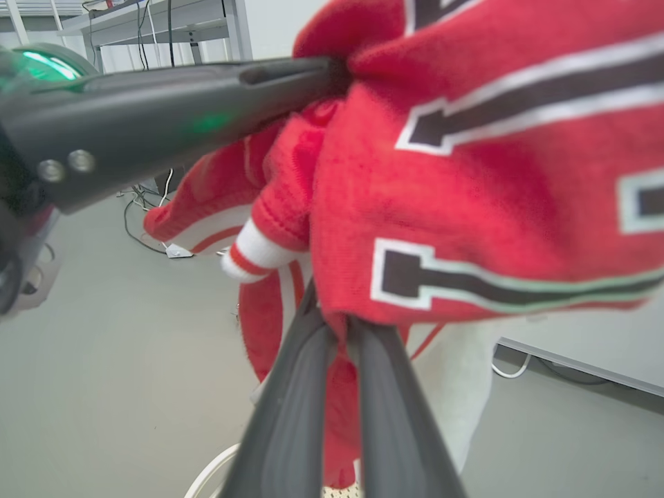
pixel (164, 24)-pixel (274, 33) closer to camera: Pixel (274, 33)
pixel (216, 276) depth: 1.080 metres
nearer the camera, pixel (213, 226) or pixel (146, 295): Pixel (213, 226)
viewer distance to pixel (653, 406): 0.574 metres
